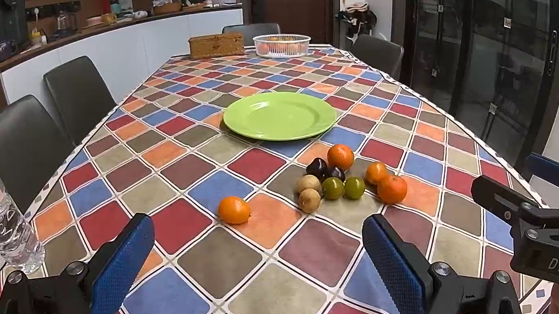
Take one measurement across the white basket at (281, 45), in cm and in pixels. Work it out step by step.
True size: about 24.0 cm
Edge pixels: (254, 46), (309, 46)
Size in pixels = 309 - 254 = 55 px
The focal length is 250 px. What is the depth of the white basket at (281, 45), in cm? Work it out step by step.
Depth = focal length * true size / size in pixels = 250 * 24.0 / 55 = 109.1 cm
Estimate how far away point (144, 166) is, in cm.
39.2
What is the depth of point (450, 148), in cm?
39.1
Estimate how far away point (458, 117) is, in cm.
129.5
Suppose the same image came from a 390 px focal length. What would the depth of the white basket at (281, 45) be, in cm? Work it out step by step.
Depth = focal length * true size / size in pixels = 390 * 24.0 / 55 = 170.2 cm
